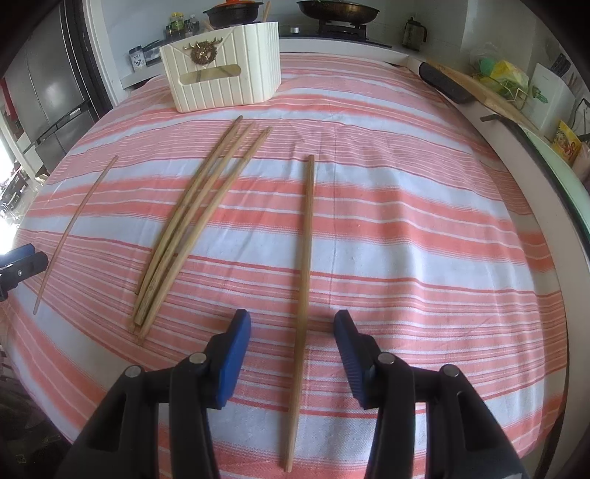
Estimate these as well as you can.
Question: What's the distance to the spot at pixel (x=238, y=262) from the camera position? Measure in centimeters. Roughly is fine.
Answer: 14cm

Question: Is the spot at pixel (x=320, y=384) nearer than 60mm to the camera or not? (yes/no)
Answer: No

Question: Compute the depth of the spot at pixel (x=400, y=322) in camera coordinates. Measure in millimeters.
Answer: 116mm

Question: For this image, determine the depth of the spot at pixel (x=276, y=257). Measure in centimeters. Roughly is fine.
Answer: 15cm

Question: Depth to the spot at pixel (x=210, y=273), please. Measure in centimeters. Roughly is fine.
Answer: 14cm

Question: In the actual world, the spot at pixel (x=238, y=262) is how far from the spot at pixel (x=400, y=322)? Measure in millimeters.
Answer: 107mm

